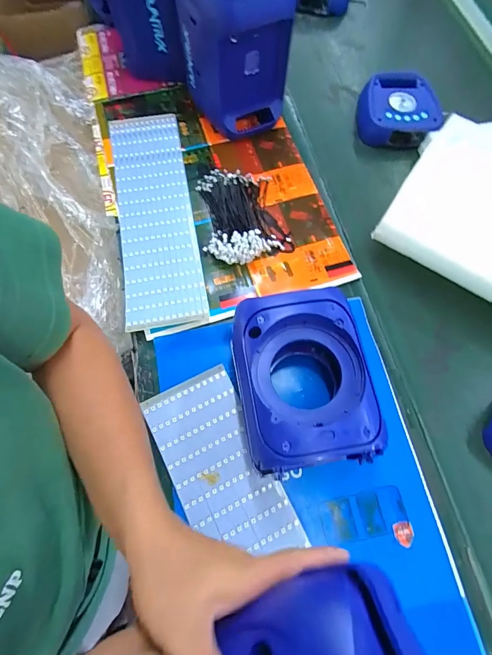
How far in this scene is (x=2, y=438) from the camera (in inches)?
8.48

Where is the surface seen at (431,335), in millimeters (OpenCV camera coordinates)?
(301, 13, 573)

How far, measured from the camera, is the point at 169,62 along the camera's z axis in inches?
28.93

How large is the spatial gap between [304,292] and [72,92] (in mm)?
1107

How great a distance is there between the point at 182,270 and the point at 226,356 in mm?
169

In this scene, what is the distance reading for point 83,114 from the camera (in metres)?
1.05

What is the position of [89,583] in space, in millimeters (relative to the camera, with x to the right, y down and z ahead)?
(-145, 236, 325)

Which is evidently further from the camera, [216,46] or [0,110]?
[0,110]

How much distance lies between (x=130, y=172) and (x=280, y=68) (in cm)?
31.9

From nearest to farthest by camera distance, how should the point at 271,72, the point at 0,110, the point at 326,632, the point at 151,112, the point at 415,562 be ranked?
the point at 326,632 < the point at 415,562 < the point at 271,72 < the point at 151,112 < the point at 0,110

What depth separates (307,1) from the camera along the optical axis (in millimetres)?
775

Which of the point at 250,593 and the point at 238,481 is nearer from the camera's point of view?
the point at 250,593

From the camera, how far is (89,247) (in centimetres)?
97.0

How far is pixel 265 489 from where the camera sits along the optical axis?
48.5 centimetres

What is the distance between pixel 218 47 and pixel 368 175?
0.38 m

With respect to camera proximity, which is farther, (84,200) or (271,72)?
(84,200)

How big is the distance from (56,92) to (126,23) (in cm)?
53.8

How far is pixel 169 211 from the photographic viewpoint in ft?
2.08

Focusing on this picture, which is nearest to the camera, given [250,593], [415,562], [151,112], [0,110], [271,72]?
[250,593]

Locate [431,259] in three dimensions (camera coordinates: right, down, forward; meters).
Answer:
(0.277, -0.102, 0.527)

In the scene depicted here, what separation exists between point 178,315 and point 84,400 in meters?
0.28

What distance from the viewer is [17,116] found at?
104.4cm

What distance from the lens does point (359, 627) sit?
190 mm
